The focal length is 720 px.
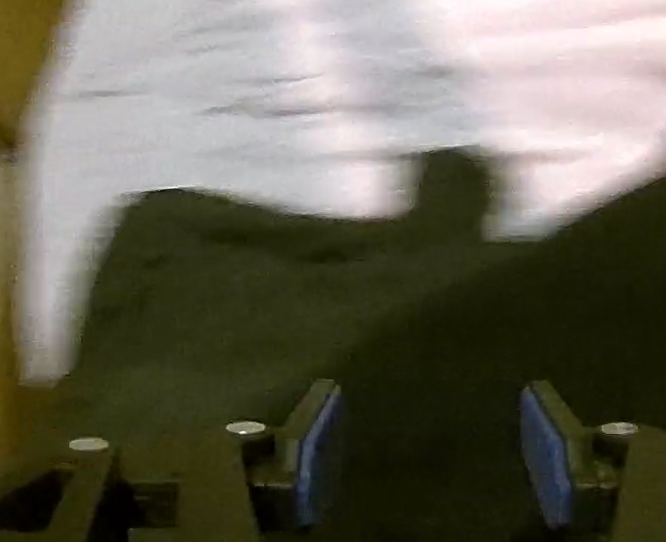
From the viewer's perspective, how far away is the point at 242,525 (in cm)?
8.2

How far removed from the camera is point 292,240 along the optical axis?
1.243 feet

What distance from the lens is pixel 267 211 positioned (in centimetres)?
39.8

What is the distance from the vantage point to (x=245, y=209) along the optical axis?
1.332 ft

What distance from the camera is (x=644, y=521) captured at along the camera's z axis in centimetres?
7.6

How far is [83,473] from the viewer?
0.10m
